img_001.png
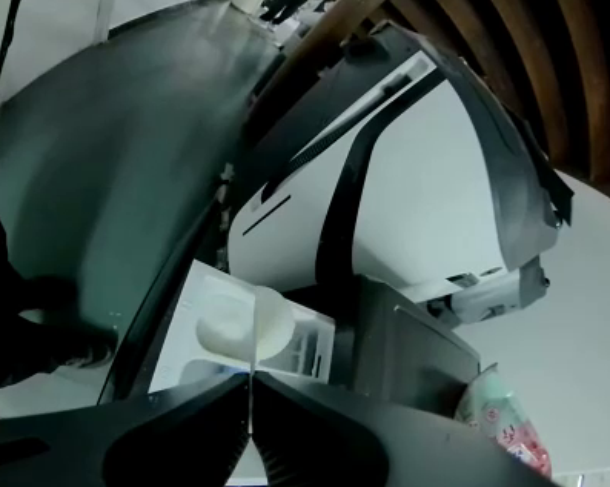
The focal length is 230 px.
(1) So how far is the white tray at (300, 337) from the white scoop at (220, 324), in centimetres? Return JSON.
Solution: {"result_cm": 11.6}
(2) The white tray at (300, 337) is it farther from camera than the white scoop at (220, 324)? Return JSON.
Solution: {"result": true}
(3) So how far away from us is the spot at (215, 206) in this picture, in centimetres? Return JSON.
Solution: {"result_cm": 106.4}
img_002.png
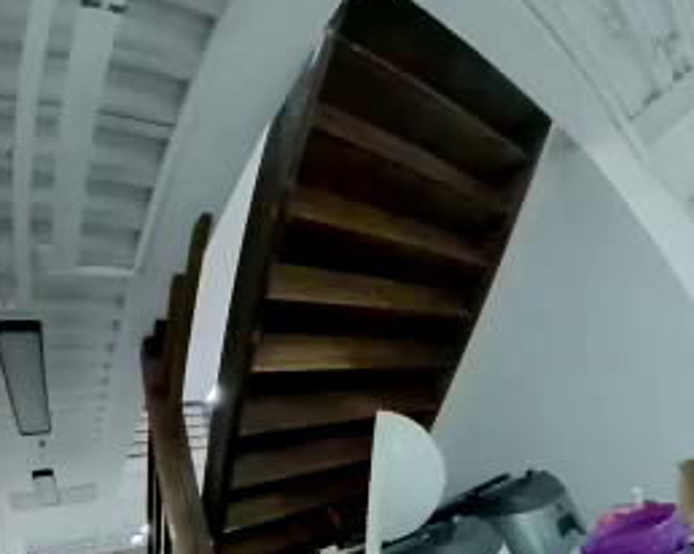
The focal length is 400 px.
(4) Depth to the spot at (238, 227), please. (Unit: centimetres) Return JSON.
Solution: {"result_cm": 168.4}
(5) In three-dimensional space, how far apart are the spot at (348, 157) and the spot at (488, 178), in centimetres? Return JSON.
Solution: {"result_cm": 89.1}
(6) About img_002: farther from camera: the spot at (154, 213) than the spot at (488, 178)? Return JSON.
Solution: {"result": false}
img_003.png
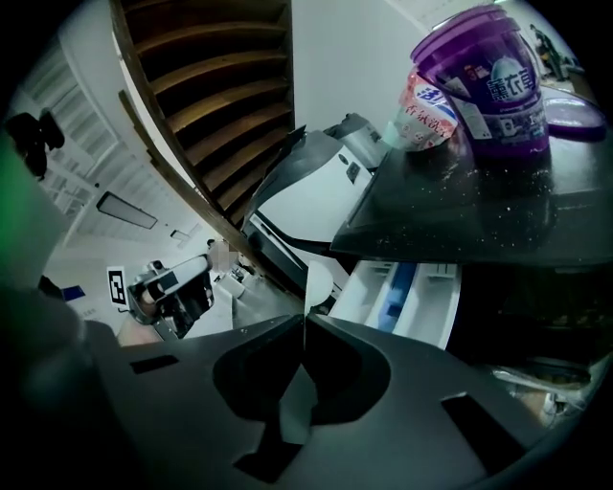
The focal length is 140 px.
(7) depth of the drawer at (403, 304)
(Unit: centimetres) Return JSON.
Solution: {"result_cm": 15.4}
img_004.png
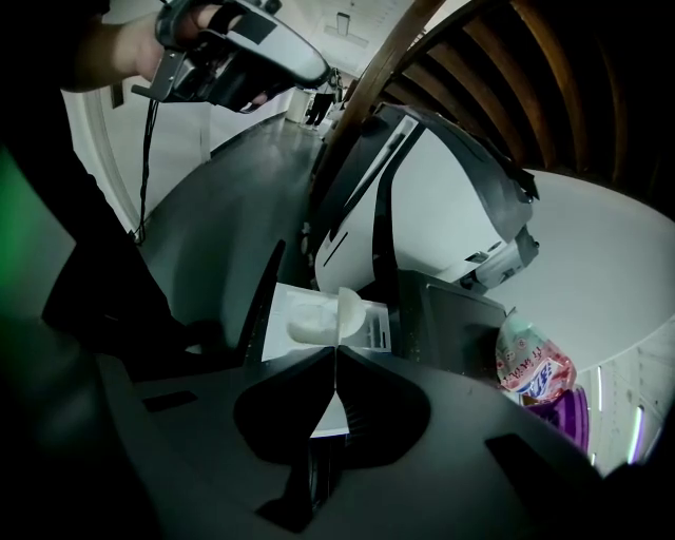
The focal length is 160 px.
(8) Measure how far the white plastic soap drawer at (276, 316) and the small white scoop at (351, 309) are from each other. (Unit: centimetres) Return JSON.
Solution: {"result_cm": 8.6}
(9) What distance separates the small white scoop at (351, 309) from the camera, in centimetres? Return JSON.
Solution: {"result_cm": 13.1}
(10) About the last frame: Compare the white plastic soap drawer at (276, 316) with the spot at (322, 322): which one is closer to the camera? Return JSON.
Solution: {"result": "white plastic soap drawer at (276, 316)"}
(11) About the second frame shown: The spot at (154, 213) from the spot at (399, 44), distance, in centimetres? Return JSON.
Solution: {"result_cm": 107.1}
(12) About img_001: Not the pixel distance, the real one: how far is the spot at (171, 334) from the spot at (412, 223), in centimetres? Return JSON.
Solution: {"result_cm": 41.7}
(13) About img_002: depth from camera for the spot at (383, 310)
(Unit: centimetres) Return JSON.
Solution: {"result_cm": 170.2}
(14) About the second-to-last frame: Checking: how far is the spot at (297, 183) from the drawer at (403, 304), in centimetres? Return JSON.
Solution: {"result_cm": 41.5}
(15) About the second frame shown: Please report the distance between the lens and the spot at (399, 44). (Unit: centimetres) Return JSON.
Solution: {"result_cm": 142.7}
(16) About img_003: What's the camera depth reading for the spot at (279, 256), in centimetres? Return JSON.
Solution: {"result_cm": 78.2}
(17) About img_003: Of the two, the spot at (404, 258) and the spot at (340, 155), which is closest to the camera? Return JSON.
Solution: {"result": "spot at (404, 258)"}
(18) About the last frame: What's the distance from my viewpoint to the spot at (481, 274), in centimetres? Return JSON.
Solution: {"result_cm": 76.0}
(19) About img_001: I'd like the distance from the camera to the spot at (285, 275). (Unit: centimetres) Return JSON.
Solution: {"result_cm": 60.4}
